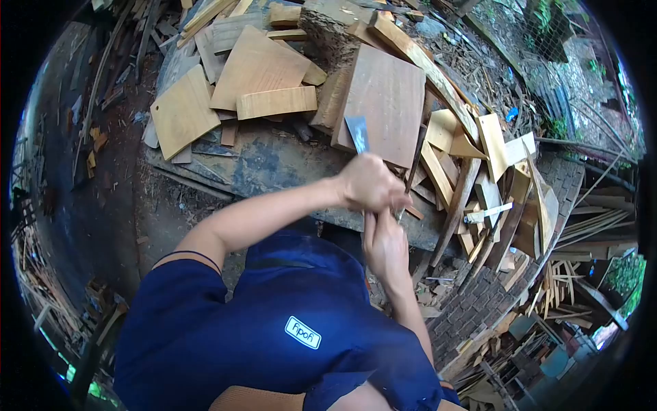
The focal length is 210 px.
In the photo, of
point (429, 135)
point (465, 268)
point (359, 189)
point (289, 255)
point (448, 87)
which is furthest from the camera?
point (465, 268)

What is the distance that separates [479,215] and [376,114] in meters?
0.516

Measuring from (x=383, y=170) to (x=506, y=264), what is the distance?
1.066 meters

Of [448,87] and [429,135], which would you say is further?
[429,135]

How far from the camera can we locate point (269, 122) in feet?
1.736

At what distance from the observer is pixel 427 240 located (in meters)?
0.758

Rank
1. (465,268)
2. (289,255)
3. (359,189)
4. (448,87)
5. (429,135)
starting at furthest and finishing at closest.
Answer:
1. (465,268)
2. (429,135)
3. (448,87)
4. (289,255)
5. (359,189)

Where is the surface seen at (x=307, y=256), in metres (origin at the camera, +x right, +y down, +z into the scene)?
(-0.042, 0.092, 0.376)

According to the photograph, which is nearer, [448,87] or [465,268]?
[448,87]

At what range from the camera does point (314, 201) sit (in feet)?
1.021

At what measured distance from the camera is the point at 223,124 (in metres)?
0.477

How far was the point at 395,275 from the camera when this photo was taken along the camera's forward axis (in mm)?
301

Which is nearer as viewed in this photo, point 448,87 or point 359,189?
point 359,189

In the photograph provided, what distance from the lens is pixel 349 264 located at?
0.393m

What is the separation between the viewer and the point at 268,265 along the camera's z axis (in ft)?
1.167

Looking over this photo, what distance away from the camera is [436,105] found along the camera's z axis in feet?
1.939

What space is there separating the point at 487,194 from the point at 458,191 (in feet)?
0.471

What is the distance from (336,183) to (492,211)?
0.662 meters

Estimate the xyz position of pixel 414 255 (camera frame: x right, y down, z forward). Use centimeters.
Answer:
(63.9, 37.6, 149.0)

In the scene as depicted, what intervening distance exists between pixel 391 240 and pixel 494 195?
657 mm

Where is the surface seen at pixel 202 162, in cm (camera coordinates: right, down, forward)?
(-36.7, -12.6, 51.3)

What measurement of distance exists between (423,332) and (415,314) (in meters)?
0.050

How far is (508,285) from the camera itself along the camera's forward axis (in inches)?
38.15
